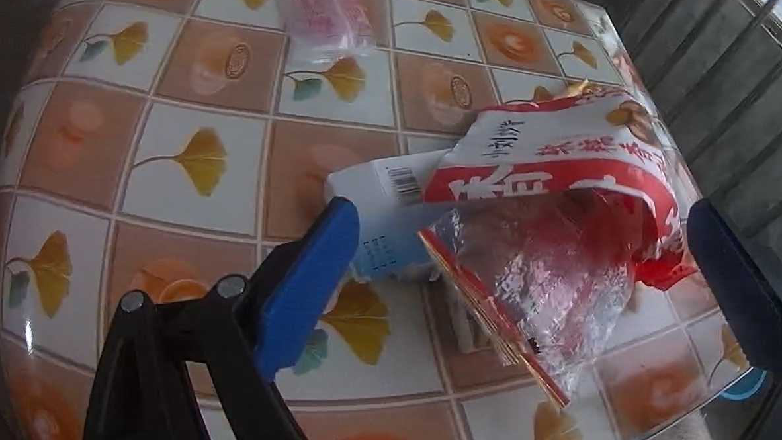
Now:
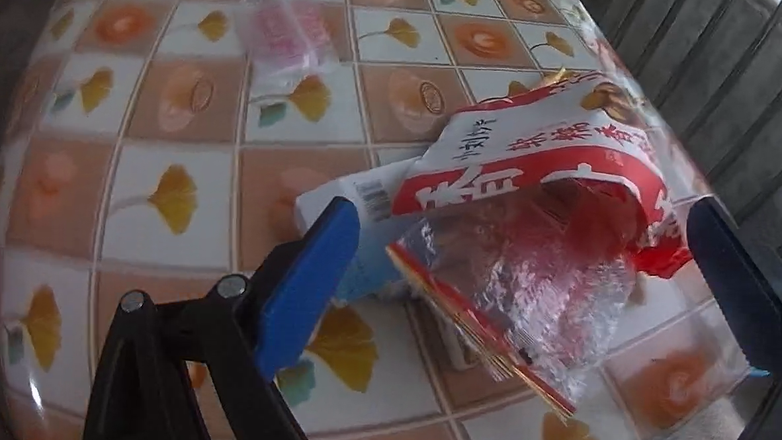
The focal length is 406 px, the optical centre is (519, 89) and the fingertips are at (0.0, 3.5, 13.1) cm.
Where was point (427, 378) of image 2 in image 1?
[434, 359]
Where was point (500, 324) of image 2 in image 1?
[514, 313]
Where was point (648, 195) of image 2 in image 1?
[661, 211]
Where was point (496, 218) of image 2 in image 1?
[520, 215]
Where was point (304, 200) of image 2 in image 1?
[336, 178]
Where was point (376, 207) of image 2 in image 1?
[406, 192]
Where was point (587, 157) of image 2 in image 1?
[612, 170]
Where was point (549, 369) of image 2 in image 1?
[551, 360]
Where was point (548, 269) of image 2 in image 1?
[561, 268]
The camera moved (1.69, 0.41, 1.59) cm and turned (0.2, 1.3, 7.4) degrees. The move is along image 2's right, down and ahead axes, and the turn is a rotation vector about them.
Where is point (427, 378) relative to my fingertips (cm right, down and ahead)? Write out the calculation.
Match in image 1: (434, 359)
Lens distortion: too large to triangulate
Depth by eye ≈ 17.4 cm
Right of the camera ≈ -4.9 cm
Down from the camera ≈ 15.6 cm
Offset = (right, down, depth) - fingertips = (-4.9, 15.6, 17.4) - (0.0, 3.5, 13.1) = (-4.9, 12.1, 4.3) cm
Would closing now pinch that exact spot? no
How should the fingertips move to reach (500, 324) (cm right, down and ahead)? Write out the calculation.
Match in image 1: (514, 313)
Lens distortion: too large to triangulate
Depth by eye ≈ 16.5 cm
Right of the camera ≈ -0.9 cm
Down from the camera ≈ 10.9 cm
Offset = (right, down, depth) - fingertips = (-0.9, 10.9, 16.5) - (0.0, 3.5, 13.1) = (-0.9, 7.4, 3.4) cm
Would closing now pinch that exact spot? no
